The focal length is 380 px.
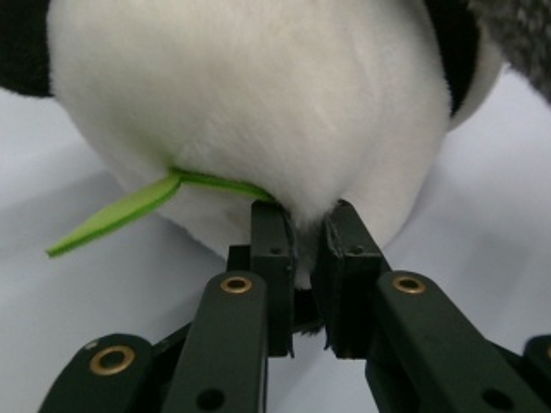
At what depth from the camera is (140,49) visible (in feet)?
0.320

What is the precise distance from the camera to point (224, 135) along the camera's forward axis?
10.8cm

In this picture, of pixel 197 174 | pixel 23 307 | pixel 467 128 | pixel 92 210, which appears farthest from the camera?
pixel 467 128

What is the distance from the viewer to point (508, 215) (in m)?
0.261

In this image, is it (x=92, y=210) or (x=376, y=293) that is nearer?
(x=376, y=293)

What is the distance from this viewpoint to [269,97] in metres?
0.102

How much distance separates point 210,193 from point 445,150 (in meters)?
0.233

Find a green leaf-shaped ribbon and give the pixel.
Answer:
[117, 215]

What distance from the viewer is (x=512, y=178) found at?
294mm

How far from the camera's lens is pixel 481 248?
0.231m

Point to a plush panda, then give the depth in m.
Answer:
(247,112), 0.104 m

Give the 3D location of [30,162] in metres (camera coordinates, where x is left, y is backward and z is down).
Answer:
(0.107, -0.159, -0.019)

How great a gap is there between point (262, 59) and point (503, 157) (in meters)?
0.280

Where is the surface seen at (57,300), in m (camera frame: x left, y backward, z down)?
(0.079, -0.132, 0.034)

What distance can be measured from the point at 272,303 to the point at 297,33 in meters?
0.071

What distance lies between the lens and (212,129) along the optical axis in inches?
4.25

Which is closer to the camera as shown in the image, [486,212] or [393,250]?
[393,250]

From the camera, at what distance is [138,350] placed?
5.8 cm

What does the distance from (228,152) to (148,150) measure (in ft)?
0.069
